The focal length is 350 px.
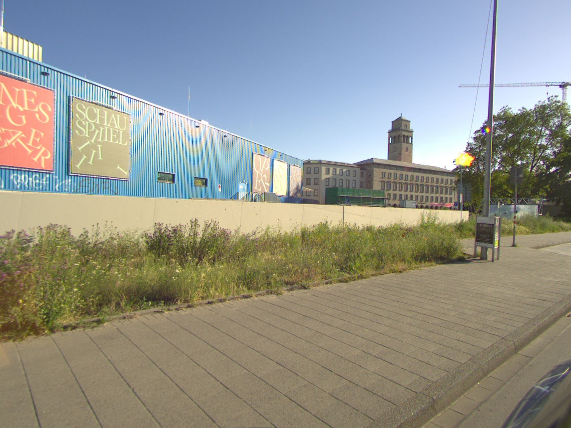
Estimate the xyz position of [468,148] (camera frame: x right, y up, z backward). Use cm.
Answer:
(3643, 1277, -7399)

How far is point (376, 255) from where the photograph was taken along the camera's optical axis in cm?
875

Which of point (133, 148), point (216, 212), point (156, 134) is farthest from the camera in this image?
point (156, 134)

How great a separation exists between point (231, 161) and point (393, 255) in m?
28.2

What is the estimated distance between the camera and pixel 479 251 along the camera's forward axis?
1157cm

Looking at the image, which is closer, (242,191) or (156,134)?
(156,134)

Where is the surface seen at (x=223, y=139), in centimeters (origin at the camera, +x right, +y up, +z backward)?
(-608, 694, -3382)

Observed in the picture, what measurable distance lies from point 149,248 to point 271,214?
501cm

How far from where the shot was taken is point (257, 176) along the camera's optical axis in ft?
133

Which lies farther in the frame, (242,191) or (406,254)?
(242,191)

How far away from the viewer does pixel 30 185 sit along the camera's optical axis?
57.7ft

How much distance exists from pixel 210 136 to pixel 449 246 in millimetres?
25505

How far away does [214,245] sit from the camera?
23.4 feet

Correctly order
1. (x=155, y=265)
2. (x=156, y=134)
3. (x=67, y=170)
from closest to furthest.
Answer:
(x=155, y=265) → (x=67, y=170) → (x=156, y=134)

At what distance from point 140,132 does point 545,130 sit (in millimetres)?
72754

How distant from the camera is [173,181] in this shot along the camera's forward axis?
2770cm

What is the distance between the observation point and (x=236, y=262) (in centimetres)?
653

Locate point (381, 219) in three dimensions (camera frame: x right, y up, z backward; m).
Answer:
(4.17, -0.24, -15.92)

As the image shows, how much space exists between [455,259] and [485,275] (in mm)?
2149

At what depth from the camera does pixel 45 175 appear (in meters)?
18.3

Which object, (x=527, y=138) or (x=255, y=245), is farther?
(x=527, y=138)

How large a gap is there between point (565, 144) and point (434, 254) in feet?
252

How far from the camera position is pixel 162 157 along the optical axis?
26425 mm
